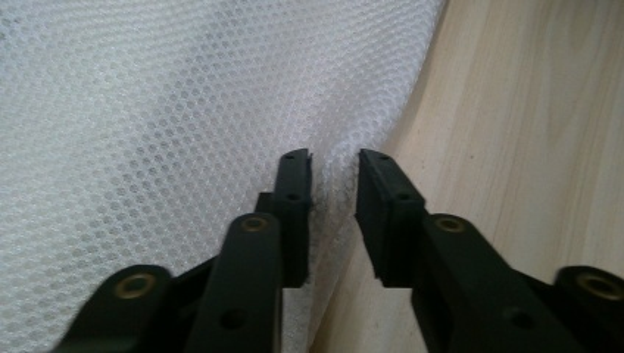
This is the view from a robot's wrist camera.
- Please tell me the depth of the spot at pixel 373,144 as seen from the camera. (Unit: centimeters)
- That's 10.8 centimeters.
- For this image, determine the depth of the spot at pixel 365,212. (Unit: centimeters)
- 9.1 centimeters.
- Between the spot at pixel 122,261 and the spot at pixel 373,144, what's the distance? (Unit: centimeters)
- It's about 8.9 centimeters.
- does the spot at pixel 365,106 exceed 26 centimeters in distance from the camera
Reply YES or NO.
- NO
